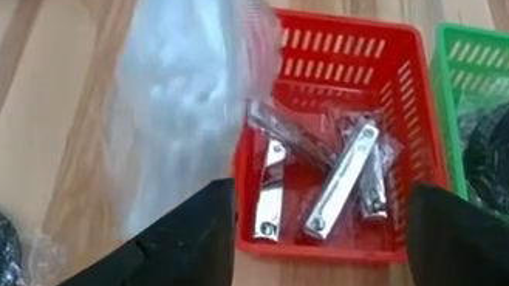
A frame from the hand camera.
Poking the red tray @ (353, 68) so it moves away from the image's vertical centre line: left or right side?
left
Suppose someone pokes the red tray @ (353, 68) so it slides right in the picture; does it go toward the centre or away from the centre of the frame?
away from the centre
